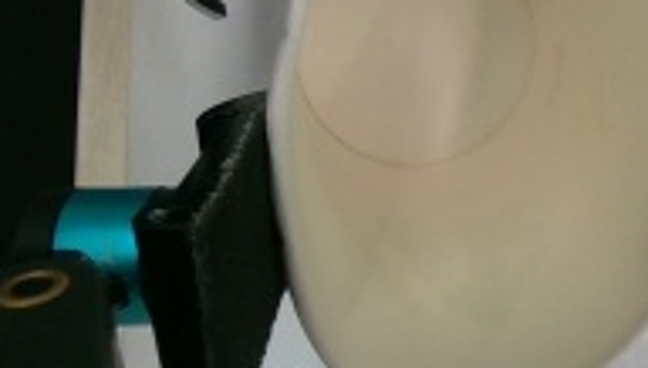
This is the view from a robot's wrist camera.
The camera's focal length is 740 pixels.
How do the surface at (99, 150) and the cup at (501, 116) compare, which is closer to the camera? Use a full sentence.
Between the cup at (501, 116) and the surface at (99, 150), the nearer to the camera turns out to be the cup at (501, 116).

What distance is the surface at (548, 59) from the camera at? I need it in cm. Use a full sentence.
Measured from the camera, the surface at (548, 59) is 13.1 centimetres away.

Camera-to-surface at (453, 170) range? I need it in cm. Use a full sentence.
Relative to the camera, the surface at (453, 170) sits at a depth of 14.1 centimetres.

what is distance of the surface at (437, 194) to the camera
I need it in cm. Use a full sentence.
The surface at (437, 194) appears at a camera distance of 13.4 centimetres.

